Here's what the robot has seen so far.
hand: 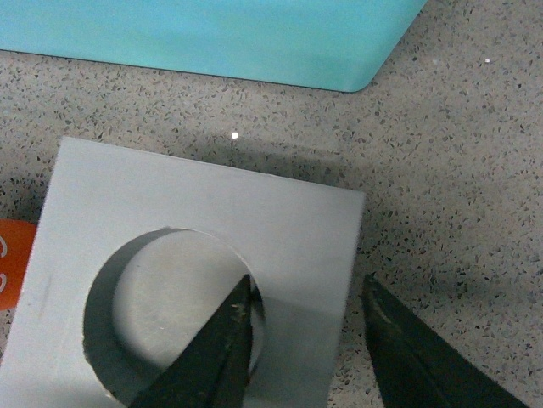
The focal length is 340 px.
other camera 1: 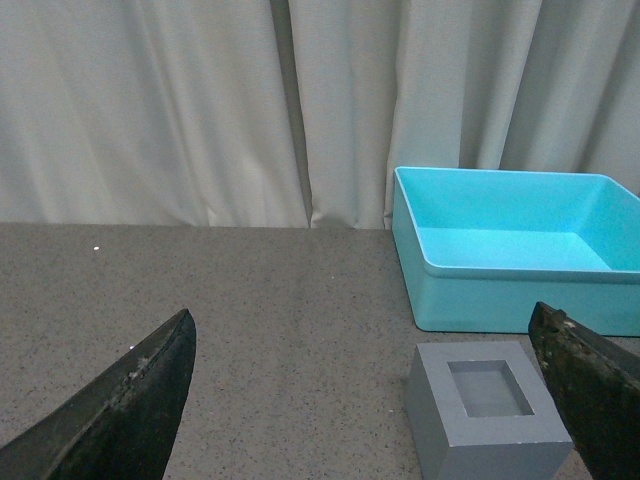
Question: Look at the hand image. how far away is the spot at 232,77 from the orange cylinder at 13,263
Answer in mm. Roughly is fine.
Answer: 134 mm.

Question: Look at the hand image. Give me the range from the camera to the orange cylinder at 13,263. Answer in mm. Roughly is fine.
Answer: 145 mm.

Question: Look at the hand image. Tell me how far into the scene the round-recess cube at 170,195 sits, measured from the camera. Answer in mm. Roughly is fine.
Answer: 97 mm.

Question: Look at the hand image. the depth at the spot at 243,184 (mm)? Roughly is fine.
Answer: 97 mm.

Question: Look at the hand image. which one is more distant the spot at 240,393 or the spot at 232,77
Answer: The spot at 232,77.

